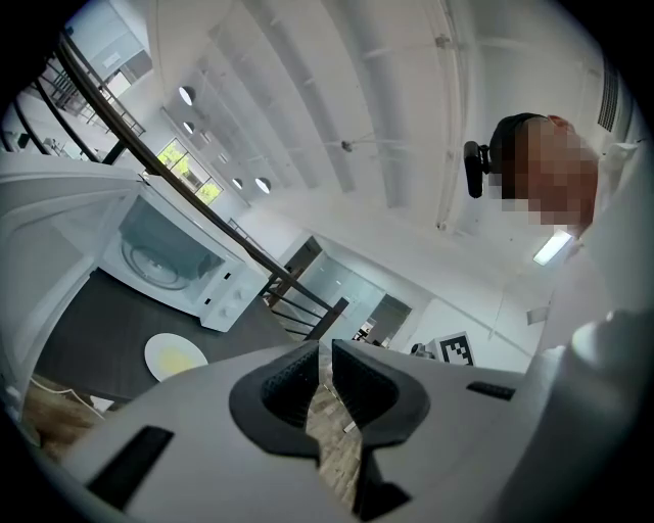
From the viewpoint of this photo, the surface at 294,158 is 12.5 ft away.
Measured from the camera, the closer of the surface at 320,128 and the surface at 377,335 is the surface at 320,128.
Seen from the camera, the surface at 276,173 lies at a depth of 15.7 ft.
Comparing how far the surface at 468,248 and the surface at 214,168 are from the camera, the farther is the surface at 214,168.
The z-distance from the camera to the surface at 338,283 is 16.4 ft.
